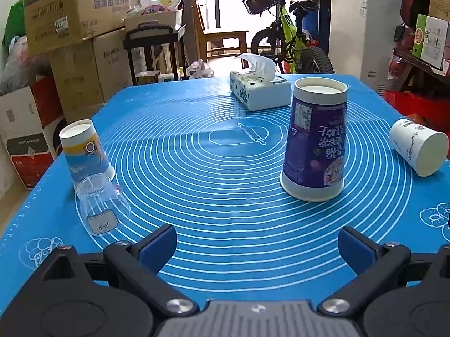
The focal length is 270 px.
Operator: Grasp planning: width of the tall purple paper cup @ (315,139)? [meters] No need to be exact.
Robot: The width of the tall purple paper cup @ (315,139) is 0.06 m.
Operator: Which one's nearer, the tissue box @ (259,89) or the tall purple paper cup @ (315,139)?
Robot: Between the tissue box @ (259,89) and the tall purple paper cup @ (315,139), the one more in the foreground is the tall purple paper cup.
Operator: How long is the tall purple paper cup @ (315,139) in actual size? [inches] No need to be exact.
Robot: In real life, the tall purple paper cup @ (315,139) is about 5 in long.
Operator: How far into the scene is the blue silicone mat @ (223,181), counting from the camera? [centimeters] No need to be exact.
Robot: Along the camera's viewing axis, the blue silicone mat @ (223,181) is 33 cm out.
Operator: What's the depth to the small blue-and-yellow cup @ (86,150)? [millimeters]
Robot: Along the camera's viewing axis, the small blue-and-yellow cup @ (86,150) is 285 mm out.
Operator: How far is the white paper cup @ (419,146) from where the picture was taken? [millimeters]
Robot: From the viewpoint of this photo, the white paper cup @ (419,146) is 299 mm away.
